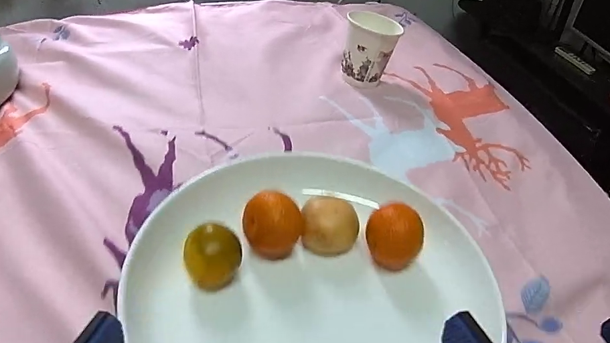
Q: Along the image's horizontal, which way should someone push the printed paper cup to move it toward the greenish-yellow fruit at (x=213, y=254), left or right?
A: left
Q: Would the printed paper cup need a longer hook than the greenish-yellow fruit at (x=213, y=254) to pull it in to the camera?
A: yes
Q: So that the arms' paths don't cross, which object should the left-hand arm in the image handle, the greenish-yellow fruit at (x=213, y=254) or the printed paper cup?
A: the greenish-yellow fruit
